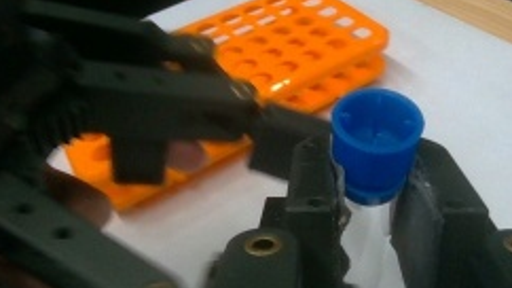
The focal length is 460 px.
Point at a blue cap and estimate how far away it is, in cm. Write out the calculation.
Location: (375, 117)
Endpoints: (377, 90), (377, 202)
Size in the image = 202 − 90 = 112 px
Actual size ≈ 1.9 cm
Depth = focal length × actual size / size in the image = 460 × 1.9 / 112 = 7.8 cm
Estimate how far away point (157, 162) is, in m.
0.170
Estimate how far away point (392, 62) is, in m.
0.408
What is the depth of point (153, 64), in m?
0.146
